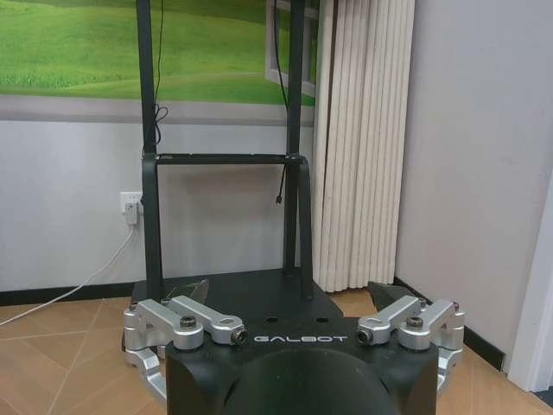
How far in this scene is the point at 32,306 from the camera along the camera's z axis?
4.167ft

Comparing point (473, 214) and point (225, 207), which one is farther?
point (225, 207)

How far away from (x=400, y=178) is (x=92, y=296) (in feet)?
4.36

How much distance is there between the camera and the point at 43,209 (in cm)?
123.5

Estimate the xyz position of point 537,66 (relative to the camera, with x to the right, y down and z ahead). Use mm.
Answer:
(683, -370, 865)

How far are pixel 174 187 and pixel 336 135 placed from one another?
658 millimetres

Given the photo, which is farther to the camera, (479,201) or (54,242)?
(54,242)

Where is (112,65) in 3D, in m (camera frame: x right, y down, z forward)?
(-0.562, -0.509, 1.181)

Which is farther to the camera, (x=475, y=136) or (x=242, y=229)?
(x=242, y=229)

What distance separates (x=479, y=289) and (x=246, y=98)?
3.465 feet

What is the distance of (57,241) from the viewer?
127.1 cm

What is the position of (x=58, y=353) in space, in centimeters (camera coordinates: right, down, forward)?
(-65.3, 43.7, 102.1)

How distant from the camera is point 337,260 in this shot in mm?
1390

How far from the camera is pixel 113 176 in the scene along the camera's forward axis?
126.7cm

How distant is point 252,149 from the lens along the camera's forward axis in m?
1.37

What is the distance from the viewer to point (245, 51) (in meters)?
1.27

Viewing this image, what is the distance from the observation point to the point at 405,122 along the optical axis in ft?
4.49

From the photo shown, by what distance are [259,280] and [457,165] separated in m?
0.83

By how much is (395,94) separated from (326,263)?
713 millimetres

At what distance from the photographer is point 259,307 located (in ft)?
3.80

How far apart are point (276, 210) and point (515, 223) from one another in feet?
2.75
